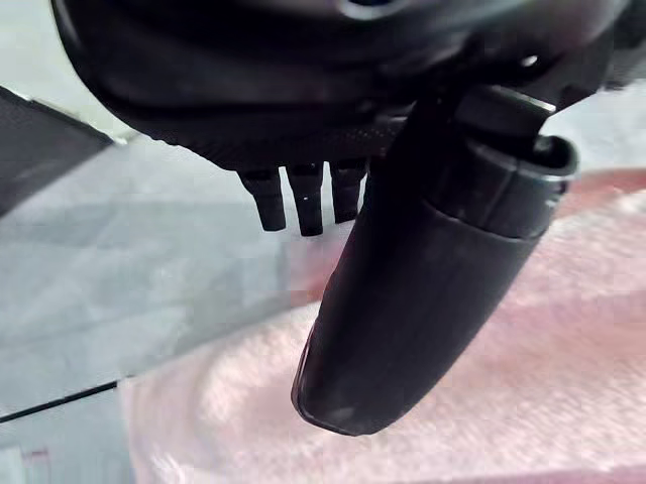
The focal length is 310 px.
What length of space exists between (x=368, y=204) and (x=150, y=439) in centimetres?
21.3

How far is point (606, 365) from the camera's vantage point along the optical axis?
0.129m

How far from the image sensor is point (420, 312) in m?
0.060

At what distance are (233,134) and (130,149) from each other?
0.994 ft

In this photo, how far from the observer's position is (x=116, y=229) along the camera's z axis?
29.3 centimetres

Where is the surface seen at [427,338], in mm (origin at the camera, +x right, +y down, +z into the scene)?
(19, 18, 64)

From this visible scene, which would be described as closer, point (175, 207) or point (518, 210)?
point (518, 210)

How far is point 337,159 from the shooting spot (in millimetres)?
78

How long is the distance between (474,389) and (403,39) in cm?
14.8

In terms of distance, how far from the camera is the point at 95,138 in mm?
271

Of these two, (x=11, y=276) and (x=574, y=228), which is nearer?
(x=574, y=228)

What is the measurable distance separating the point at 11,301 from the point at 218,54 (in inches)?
17.25

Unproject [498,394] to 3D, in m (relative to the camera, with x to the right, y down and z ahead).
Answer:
(0.073, 0.065, 0.140)

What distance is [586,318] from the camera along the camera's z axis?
134 mm

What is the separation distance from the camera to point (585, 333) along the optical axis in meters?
0.133

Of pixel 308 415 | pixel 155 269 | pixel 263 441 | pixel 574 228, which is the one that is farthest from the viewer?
pixel 155 269

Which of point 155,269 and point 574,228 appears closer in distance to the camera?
point 574,228

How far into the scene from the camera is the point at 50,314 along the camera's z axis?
305 millimetres

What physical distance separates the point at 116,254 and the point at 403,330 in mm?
318

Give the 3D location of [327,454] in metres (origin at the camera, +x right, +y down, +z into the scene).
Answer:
(-0.006, 0.105, 0.160)

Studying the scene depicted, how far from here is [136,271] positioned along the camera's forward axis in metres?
0.280

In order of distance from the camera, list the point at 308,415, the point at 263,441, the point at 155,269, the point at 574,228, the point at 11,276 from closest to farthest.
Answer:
the point at 308,415
the point at 574,228
the point at 263,441
the point at 155,269
the point at 11,276

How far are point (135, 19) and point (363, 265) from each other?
53 mm
